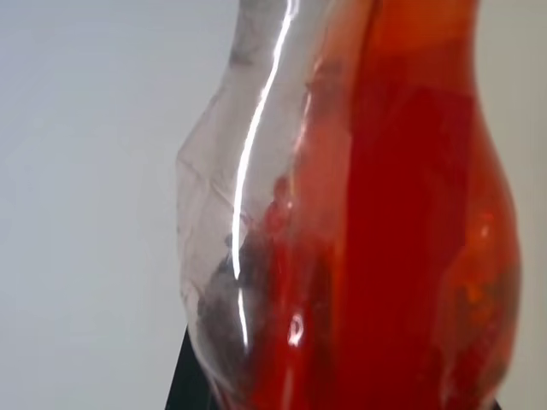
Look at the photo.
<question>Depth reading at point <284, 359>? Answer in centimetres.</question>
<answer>7</answer>
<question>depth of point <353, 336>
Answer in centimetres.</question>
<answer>8</answer>
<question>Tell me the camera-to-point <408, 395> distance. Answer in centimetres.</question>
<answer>7</answer>
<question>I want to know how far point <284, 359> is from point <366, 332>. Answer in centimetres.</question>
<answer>3</answer>
